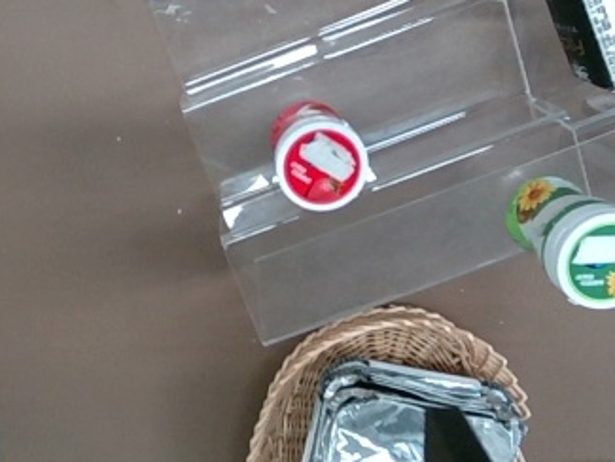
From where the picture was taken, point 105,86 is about 554 mm away.
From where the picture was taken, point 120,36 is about 541 mm away.
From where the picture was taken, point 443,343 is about 625 mm away.
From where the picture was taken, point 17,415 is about 645 mm away.
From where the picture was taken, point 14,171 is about 570 mm away.
